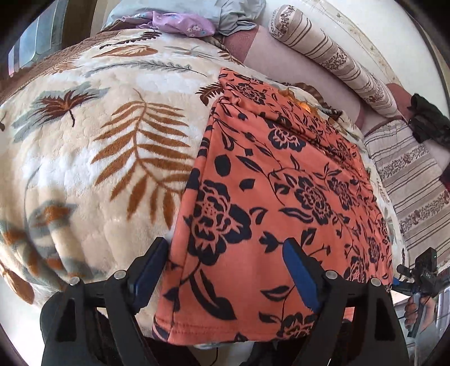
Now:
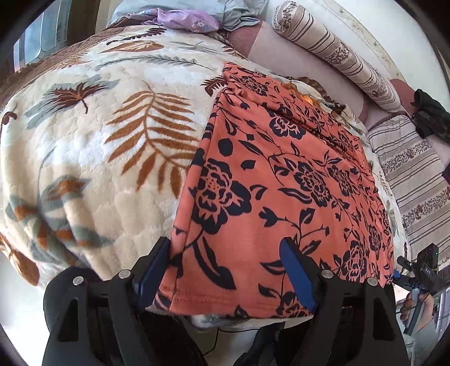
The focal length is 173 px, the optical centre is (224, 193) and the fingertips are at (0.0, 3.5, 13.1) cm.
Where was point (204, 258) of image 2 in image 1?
[202, 291]
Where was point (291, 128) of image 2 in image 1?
[291, 140]
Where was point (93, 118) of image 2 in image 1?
[80, 132]
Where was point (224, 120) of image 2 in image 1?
[220, 133]
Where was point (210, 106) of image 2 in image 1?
[206, 118]
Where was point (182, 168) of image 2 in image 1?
[175, 193]
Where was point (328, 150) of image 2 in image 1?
[328, 162]
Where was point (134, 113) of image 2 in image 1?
[123, 127]
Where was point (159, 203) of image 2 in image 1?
[152, 235]
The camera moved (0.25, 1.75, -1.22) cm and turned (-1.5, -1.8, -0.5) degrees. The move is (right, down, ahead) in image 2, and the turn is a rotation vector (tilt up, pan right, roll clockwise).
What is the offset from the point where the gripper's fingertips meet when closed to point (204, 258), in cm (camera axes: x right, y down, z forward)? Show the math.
Same point in image 1: (202, 291)
Lens distortion: too large to triangulate
Estimated depth ≈ 11.7 cm
Right of the camera ≈ -1.5 cm
Down from the camera ≈ 4.7 cm
From the fingertips = (right, down, depth) − fingertips = (-1.5, 4.7, 11.7) − (0.0, 3.5, 13.1) = (-1.5, 1.2, -1.4) cm
Between the fingers? yes
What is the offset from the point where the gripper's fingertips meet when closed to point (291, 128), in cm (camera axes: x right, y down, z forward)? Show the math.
Same point in image 1: (291, 140)
Lens distortion: too large to triangulate
Estimated depth ≈ 24.8 cm
Right of the camera ≈ 10.7 cm
Down from the camera ≈ -10.3 cm
From the fingertips = (right, down, depth) − fingertips = (10.7, -10.3, 24.8) − (0.0, 3.5, 13.1) = (10.7, -13.8, 11.7) cm
Between the fingers? no
